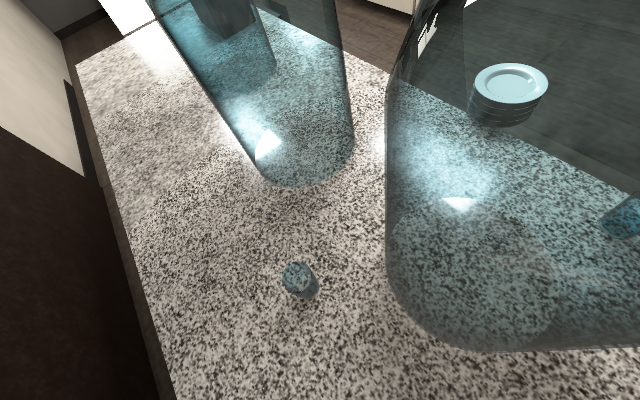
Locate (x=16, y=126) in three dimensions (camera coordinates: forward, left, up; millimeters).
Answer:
(1999, 2316, 561)

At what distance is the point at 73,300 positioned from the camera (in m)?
1.37

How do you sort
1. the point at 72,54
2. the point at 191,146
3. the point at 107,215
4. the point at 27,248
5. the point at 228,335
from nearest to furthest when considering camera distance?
the point at 228,335 → the point at 191,146 → the point at 27,248 → the point at 107,215 → the point at 72,54

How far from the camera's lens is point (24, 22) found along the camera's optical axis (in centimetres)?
376.2

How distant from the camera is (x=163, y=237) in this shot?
2.750 feet

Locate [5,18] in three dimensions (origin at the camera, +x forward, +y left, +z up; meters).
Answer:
(3.248, 3.901, 2.251)

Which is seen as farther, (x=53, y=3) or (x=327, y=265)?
(x=53, y=3)

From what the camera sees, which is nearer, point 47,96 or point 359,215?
point 359,215

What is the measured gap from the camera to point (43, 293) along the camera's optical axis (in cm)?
125.6

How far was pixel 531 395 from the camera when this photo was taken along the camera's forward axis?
476 millimetres

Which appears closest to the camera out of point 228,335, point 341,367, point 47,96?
point 341,367

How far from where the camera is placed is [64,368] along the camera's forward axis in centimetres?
111.4

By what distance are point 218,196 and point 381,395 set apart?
2.323 ft

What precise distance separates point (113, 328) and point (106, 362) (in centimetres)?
21.8

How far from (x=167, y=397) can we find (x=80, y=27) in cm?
655.4

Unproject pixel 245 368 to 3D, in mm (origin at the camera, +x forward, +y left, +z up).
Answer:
(597, 170, -384)

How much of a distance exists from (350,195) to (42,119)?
10.415 ft

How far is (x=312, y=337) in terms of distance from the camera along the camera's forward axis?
1.969 ft

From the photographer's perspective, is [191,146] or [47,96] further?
[47,96]

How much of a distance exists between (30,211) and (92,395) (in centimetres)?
111.1

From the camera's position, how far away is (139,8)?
202.6cm

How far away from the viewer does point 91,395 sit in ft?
3.72

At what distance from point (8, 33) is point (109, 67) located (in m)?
2.95
